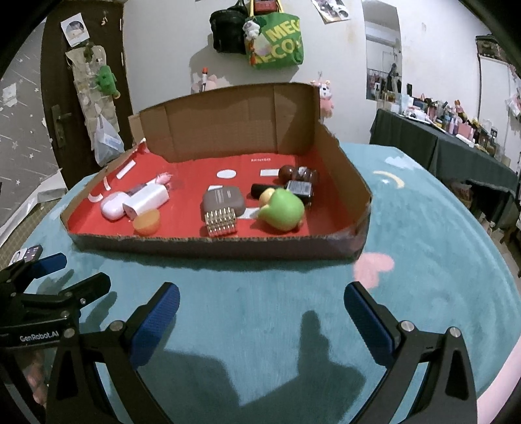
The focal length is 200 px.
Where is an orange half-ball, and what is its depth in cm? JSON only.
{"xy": [147, 222], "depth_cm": 20.4}
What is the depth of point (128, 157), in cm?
30.3
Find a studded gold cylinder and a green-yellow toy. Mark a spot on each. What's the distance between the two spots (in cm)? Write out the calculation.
Studded gold cylinder: pixel (221, 222), depth ~ 19.4 cm
Green-yellow toy: pixel (282, 209), depth ~ 18.6 cm
Difference across the image ~ 5.9 cm
Depth difference = 19.4 - 18.6 = 0.8 cm
Distance = sqrt(difference across the image**2 + depth difference**2) = sqrt(5.9**2 + 0.8**2) = 6.0 cm
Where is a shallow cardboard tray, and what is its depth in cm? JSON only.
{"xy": [208, 243], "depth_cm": 15.0}
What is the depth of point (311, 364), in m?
0.107
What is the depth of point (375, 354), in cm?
6.4
